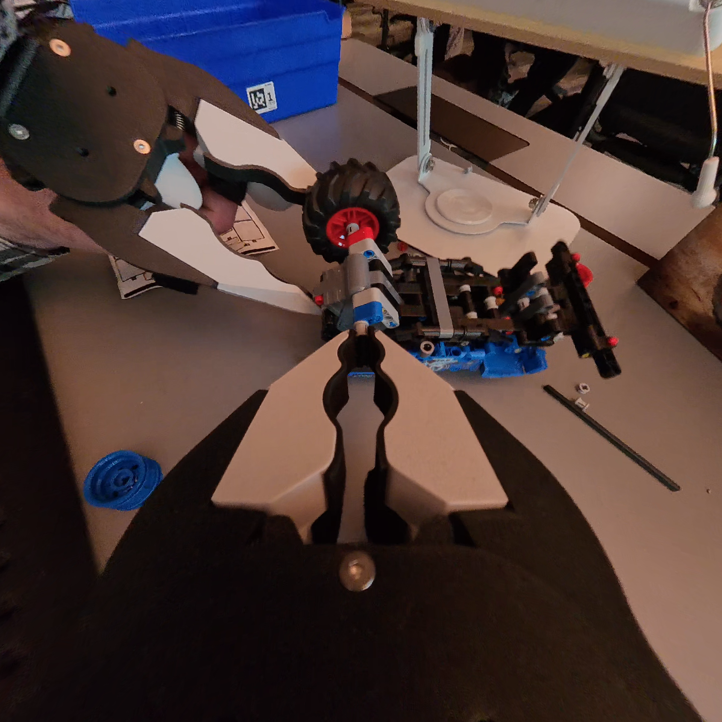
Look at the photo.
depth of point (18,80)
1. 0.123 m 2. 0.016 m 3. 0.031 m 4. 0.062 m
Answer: 1
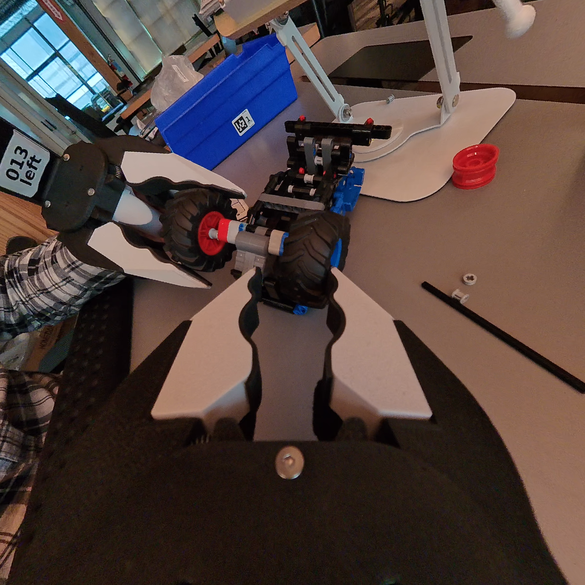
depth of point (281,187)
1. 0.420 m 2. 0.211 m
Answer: 2
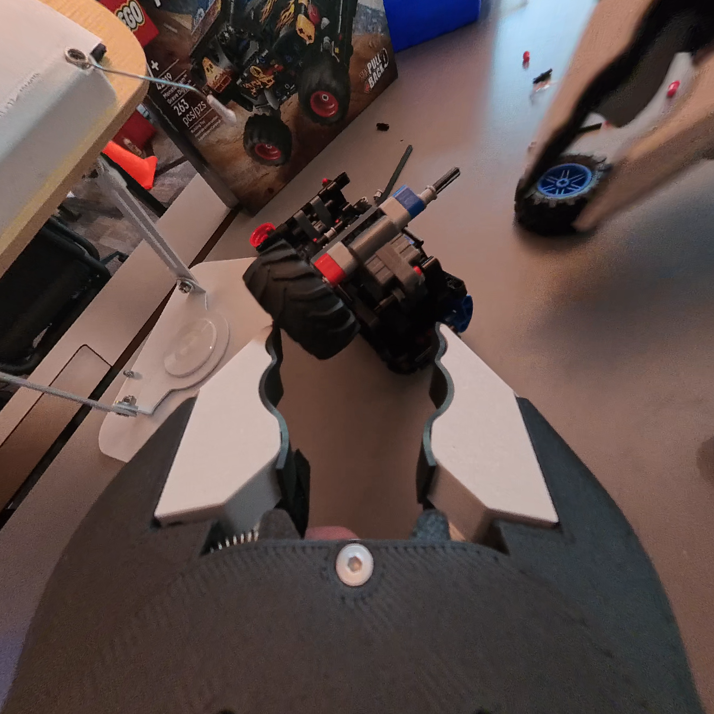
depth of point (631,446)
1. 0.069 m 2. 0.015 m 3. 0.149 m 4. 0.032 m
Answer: 3
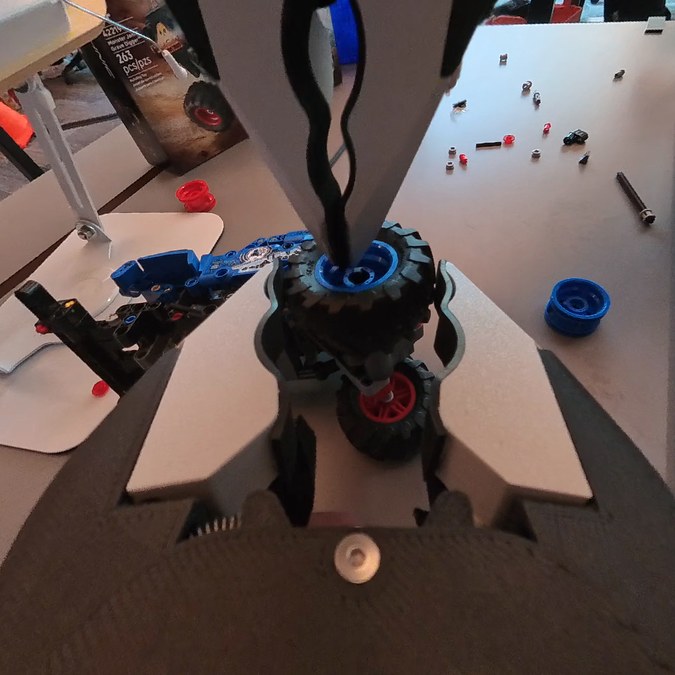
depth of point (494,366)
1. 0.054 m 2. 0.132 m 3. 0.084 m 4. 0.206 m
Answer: 3
